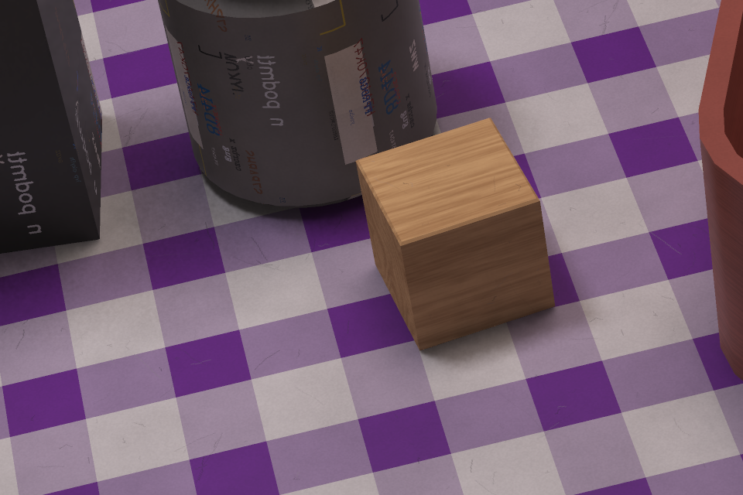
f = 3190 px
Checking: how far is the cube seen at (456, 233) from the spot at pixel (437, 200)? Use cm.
1.4 cm.
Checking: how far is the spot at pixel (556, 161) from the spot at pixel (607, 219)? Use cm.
3.5 cm.
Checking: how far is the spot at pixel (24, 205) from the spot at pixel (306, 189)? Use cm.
9.1 cm.
